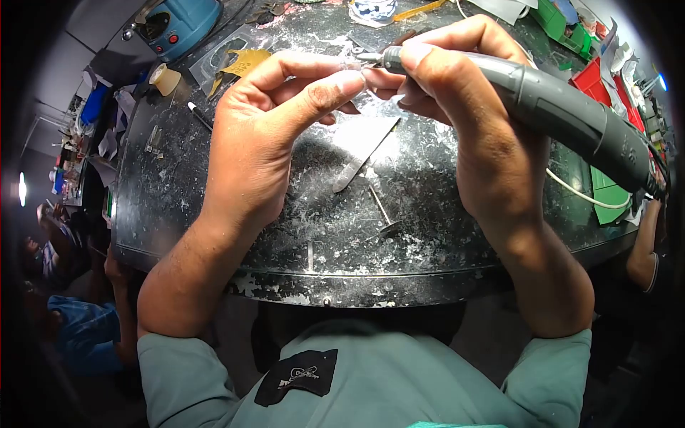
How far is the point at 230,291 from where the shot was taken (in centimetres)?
20.7

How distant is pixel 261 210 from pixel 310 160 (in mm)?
100

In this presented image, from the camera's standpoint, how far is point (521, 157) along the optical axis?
0.235ft

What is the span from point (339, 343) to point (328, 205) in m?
0.213

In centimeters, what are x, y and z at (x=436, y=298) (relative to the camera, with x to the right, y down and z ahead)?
(8.6, 8.8, 19.1)

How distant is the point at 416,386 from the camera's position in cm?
17.9

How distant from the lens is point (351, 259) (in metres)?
0.201

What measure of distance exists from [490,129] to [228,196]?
0.133 m

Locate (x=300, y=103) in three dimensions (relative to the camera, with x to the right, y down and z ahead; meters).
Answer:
(-0.026, -0.058, 0.108)

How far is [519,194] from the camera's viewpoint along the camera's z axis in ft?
0.260

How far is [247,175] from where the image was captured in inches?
4.30

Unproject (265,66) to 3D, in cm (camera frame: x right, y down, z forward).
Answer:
(-5.2, -8.8, 10.8)

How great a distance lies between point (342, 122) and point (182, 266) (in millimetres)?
200

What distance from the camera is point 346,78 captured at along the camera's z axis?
0.109 m

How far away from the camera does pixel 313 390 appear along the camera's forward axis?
0.542ft

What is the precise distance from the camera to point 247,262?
0.684 feet
